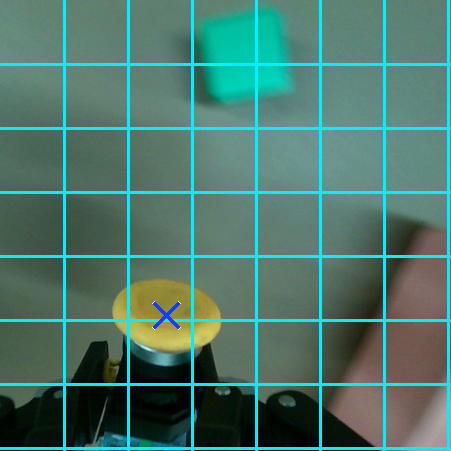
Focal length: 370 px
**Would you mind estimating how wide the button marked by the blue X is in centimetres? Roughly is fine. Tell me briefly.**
Close to 4 cm.

